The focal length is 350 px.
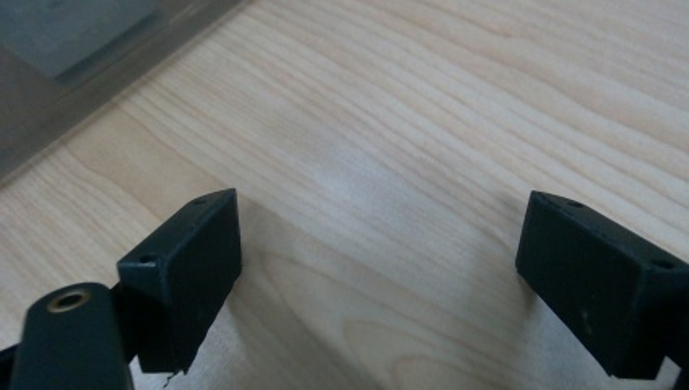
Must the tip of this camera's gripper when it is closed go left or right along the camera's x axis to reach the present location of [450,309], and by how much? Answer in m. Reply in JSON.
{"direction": "right", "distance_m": 0.020}

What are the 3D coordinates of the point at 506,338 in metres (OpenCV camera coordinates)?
(0.042, 0.038, 0.092)

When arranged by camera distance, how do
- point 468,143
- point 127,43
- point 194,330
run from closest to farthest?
point 194,330
point 468,143
point 127,43

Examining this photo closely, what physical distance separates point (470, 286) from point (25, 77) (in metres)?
0.176

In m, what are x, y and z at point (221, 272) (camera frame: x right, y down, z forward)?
(-0.027, 0.017, 0.079)

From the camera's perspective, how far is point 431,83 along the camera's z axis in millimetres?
132

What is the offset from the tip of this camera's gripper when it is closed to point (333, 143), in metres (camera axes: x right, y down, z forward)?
(-0.012, -0.024, 0.008)

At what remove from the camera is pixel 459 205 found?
10.9 centimetres

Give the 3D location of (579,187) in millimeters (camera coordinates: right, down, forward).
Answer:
(75, -2, 112)

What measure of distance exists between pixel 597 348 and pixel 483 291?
3.2 centimetres

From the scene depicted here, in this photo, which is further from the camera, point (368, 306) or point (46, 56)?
point (46, 56)

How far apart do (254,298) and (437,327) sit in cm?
5.0

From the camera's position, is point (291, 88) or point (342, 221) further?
point (291, 88)

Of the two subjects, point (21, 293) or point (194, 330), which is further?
point (21, 293)

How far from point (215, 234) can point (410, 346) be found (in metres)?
0.056

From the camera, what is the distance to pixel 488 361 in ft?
0.293

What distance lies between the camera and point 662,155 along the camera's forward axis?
0.117 m

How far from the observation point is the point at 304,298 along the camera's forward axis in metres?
0.097

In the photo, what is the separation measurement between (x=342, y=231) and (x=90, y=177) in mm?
85

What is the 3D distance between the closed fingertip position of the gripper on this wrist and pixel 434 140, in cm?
3.4

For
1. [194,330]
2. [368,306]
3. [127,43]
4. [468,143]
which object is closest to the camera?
[194,330]

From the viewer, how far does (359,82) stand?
133 mm

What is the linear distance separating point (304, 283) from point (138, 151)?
0.241ft

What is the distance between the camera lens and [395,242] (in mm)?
104

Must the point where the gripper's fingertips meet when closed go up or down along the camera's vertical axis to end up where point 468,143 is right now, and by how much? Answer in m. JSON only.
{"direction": "up", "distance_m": 0.024}

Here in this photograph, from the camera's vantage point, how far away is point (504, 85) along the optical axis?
0.432 ft

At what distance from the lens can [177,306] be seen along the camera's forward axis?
2.44 inches
